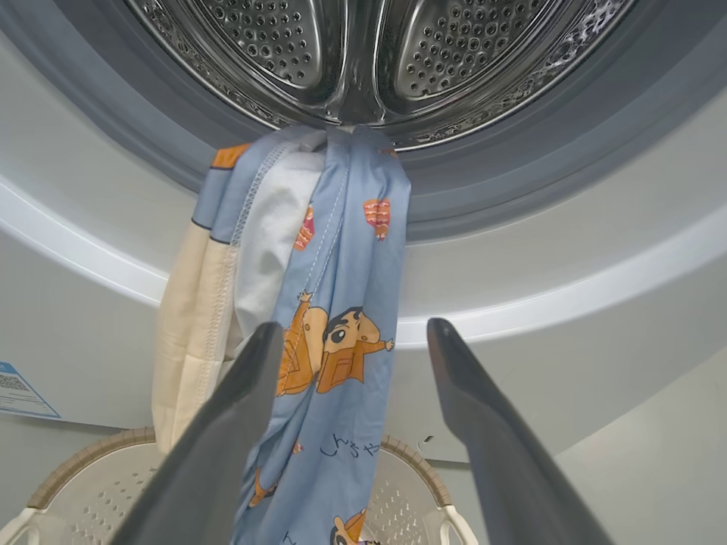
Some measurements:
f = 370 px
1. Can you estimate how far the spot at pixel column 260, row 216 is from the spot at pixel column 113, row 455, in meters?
0.204m
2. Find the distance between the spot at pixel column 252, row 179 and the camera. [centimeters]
16.1cm
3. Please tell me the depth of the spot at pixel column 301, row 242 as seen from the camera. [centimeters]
17.4cm
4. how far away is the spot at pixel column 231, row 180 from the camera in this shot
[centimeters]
16.0cm
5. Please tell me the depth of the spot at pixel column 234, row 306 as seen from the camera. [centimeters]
19.8cm
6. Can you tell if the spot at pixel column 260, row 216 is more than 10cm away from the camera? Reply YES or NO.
YES
